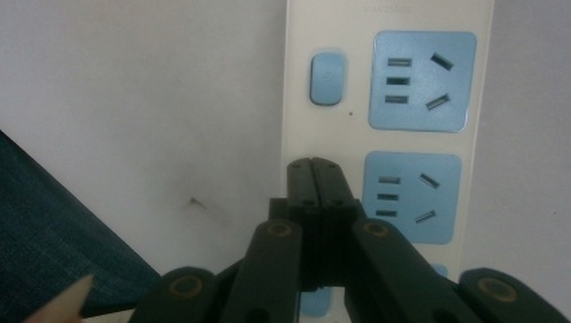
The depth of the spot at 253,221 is 6 inches.
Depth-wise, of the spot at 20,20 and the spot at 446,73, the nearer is the spot at 446,73.
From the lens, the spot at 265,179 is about 6 inches away.
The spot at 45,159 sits 6 inches from the camera.
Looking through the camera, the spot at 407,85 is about 4 inches away.
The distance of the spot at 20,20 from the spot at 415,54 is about 7 inches.
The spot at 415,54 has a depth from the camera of 4 inches.
